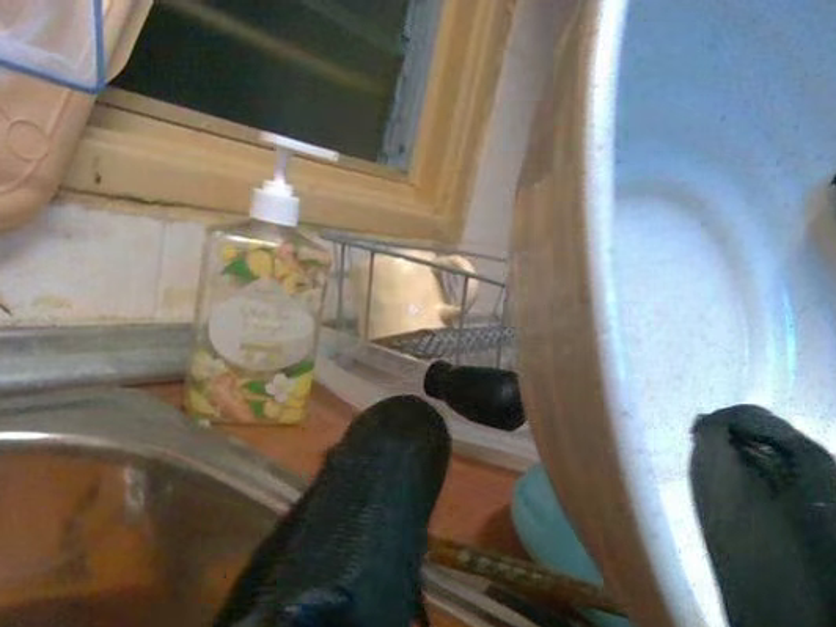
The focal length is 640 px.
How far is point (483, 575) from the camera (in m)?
0.227
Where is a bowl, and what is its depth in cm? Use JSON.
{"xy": [753, 346], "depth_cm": 17.1}
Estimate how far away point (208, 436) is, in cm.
37.2
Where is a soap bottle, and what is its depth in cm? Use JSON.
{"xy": [252, 337], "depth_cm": 39.6}
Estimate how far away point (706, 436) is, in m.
0.093
